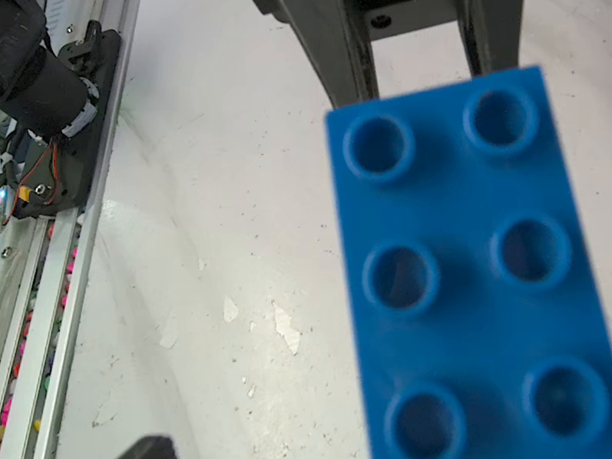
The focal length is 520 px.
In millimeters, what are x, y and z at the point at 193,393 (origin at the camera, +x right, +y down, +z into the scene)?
(-69, 98, 376)

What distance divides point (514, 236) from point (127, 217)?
433mm

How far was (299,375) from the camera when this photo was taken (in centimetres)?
34.8

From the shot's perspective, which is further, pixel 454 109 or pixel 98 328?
pixel 98 328

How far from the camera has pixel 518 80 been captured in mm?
71

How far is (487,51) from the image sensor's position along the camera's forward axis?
133 millimetres

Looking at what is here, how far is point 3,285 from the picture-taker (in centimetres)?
49.1

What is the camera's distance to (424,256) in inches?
2.87

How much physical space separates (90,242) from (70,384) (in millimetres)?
111

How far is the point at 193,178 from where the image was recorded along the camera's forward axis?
45.7 cm

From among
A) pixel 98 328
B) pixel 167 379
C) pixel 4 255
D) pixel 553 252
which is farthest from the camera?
pixel 4 255

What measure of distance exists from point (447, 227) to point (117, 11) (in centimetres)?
62.4

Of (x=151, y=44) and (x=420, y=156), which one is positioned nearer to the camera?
(x=420, y=156)

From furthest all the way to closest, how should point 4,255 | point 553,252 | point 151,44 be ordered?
point 151,44, point 4,255, point 553,252

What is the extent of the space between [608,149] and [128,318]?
36.2 cm

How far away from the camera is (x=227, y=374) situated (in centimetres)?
37.1

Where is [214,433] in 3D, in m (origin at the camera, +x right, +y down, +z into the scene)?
(-0.052, 0.116, 0.358)

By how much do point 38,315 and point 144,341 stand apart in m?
0.11

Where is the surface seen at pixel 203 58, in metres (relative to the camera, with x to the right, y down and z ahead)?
(-0.094, -0.157, 0.519)

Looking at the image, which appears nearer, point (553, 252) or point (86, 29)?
point (553, 252)

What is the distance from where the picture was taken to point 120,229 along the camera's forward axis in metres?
0.47

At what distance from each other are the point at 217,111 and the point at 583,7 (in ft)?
1.06

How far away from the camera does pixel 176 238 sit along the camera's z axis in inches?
17.24
